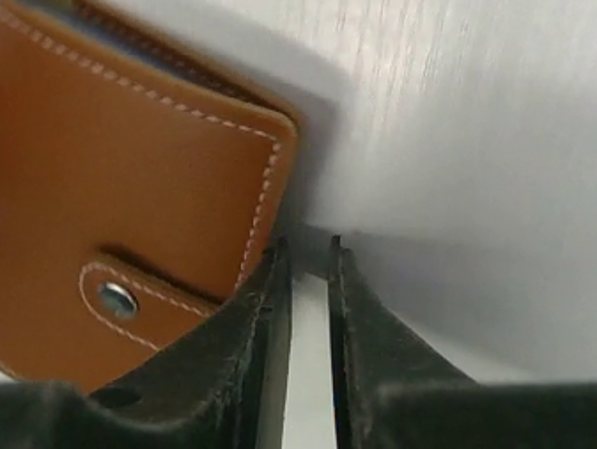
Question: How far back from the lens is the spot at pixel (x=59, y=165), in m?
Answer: 0.144 m

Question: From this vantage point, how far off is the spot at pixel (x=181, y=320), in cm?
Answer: 14.5 cm

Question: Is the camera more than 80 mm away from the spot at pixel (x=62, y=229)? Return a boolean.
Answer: true

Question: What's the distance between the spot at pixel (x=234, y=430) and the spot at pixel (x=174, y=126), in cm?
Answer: 6.6 cm

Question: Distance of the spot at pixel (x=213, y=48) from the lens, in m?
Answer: 0.139 m

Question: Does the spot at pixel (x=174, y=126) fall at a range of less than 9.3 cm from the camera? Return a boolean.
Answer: false

